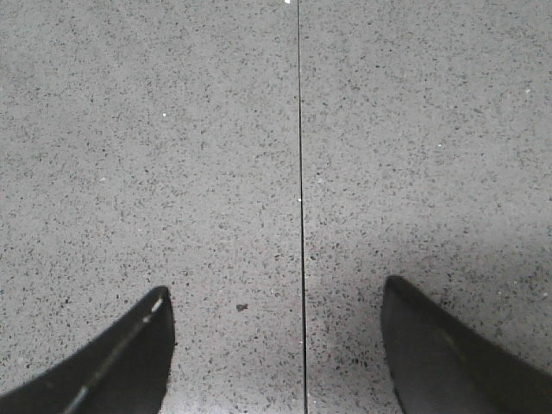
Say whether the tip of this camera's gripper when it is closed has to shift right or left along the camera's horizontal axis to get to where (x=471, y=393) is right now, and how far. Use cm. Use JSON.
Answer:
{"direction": "right", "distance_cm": 2.8}

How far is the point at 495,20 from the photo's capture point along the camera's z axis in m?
0.322

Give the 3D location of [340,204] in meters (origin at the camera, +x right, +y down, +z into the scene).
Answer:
(0.045, 0.005, 0.289)

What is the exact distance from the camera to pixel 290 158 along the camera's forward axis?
309mm

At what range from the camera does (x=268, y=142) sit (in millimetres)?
318

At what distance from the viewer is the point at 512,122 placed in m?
0.288

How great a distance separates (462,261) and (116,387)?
233 millimetres

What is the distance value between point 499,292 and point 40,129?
1.198 feet

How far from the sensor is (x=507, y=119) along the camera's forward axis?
0.290 metres

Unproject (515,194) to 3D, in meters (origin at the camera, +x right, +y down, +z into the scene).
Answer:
(0.152, -0.002, 0.270)

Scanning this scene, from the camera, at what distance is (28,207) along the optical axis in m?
0.334

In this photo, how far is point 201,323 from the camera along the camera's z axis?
27.5 centimetres

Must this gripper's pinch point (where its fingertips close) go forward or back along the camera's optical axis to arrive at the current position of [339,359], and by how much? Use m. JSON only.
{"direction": "forward", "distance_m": 0.136}

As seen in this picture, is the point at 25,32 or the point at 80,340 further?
the point at 25,32

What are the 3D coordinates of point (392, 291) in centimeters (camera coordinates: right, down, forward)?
(2.9, 2.3, 10.5)

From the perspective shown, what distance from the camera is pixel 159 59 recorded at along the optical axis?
0.369 metres

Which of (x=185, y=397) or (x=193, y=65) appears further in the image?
(x=193, y=65)

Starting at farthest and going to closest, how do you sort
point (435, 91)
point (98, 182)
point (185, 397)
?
point (98, 182) → point (435, 91) → point (185, 397)

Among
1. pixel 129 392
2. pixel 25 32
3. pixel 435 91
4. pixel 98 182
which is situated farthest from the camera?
pixel 25 32

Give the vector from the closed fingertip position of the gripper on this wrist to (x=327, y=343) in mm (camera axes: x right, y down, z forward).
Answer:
(29, 56, 140)

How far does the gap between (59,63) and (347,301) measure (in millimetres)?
329

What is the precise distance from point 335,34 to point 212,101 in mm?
113

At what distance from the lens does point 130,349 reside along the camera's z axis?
0.275ft

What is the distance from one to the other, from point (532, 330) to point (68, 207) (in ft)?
1.055

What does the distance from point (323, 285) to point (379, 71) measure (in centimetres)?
16.8

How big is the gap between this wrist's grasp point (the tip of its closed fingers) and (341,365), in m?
0.155
